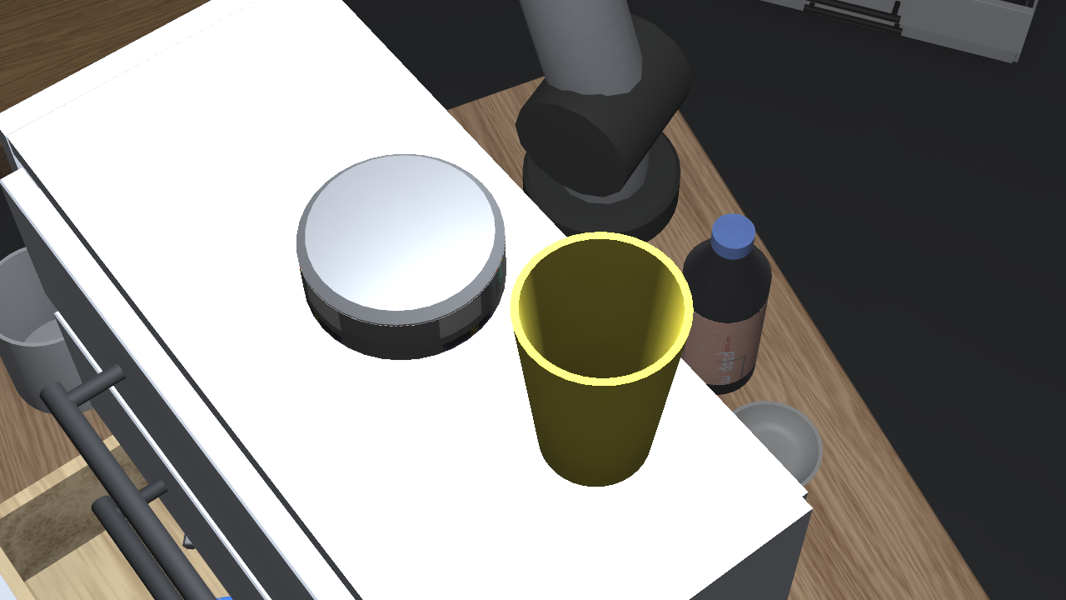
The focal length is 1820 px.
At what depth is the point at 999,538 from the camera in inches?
92.14

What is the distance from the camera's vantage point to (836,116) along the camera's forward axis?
8.927 feet

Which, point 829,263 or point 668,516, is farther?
point 829,263

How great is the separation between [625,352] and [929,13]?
1942mm

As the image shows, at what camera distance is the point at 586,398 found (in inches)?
25.11

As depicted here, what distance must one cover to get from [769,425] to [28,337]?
0.574m

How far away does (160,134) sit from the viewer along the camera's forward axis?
808mm

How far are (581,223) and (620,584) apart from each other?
0.759 meters

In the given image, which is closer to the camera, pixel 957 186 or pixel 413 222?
pixel 413 222

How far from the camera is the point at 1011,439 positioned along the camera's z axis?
2.420 meters

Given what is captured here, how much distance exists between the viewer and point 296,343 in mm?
748

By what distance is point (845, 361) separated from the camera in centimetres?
248.7

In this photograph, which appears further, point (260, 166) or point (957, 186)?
point (957, 186)

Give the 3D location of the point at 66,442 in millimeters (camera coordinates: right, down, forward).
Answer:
(-350, 107, 1363)

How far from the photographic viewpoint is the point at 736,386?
1.381 metres

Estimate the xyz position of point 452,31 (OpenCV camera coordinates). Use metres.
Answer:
(-0.124, -0.416, 2.815)

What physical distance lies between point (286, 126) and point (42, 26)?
4.945ft
